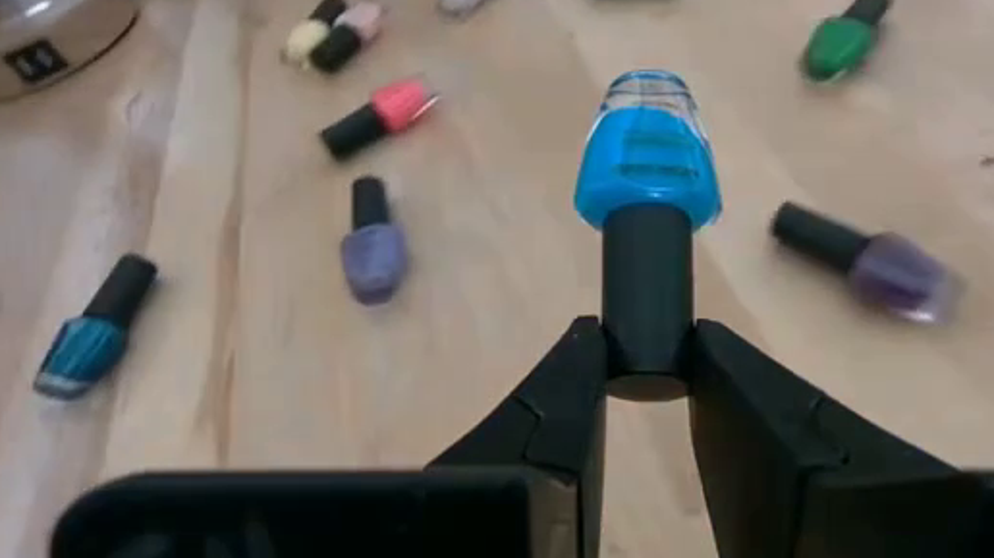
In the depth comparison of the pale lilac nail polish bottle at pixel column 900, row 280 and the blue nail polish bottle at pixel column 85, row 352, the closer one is the pale lilac nail polish bottle.
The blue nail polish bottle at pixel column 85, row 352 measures 2.2cm across.
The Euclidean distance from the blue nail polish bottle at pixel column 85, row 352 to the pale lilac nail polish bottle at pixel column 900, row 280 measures 30.3cm.
